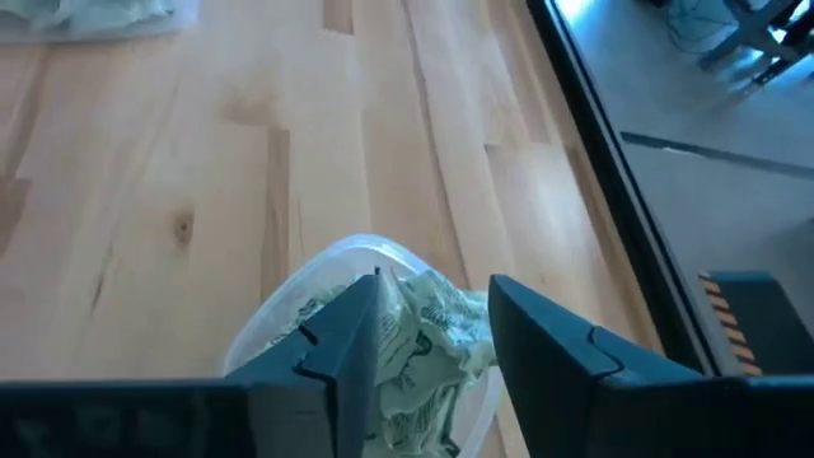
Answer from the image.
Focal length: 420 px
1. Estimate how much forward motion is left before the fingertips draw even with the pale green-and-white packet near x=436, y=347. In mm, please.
13 millimetres
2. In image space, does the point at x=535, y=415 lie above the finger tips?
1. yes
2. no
2
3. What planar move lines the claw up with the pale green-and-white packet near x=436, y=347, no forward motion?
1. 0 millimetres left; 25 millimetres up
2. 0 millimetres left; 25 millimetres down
2
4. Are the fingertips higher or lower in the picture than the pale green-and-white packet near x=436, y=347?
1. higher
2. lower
1
